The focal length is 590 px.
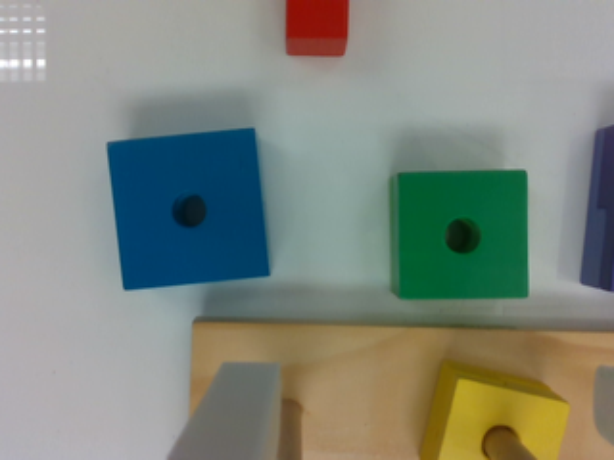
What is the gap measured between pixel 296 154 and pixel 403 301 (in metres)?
0.095

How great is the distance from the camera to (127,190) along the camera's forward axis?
10.79 inches

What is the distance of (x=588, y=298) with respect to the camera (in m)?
0.306

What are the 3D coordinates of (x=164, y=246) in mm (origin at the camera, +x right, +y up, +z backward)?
(-67, -8, -275)

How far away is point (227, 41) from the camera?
0.988ft

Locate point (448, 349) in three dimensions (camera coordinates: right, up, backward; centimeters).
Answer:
(6.8, -5.9, -28.9)

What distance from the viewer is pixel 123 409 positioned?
0.306 meters

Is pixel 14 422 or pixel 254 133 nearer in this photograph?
pixel 254 133

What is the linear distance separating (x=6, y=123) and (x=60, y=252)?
0.232 feet

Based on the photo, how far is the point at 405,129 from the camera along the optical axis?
0.303 meters

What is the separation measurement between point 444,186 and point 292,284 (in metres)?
0.091

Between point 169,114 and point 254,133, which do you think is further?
point 169,114

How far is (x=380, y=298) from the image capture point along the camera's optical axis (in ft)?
1.000

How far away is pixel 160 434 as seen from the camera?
12.05 inches

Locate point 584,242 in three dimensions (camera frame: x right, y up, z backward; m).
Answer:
(0.141, -0.007, -0.304)

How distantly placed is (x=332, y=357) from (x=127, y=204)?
12.2 centimetres

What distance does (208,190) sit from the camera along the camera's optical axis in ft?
0.899

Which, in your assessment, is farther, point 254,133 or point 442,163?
point 442,163

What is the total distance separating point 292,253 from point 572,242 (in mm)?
144

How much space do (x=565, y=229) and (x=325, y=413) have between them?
154 mm

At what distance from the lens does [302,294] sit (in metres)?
0.305
